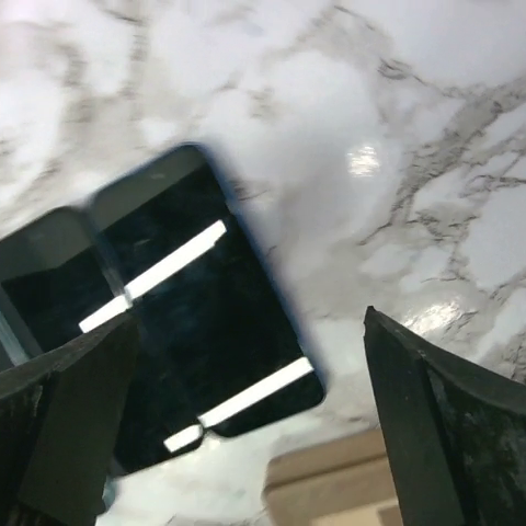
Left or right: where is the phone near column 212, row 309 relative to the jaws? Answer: left
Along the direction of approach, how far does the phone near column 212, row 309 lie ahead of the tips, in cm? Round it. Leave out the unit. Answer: 4
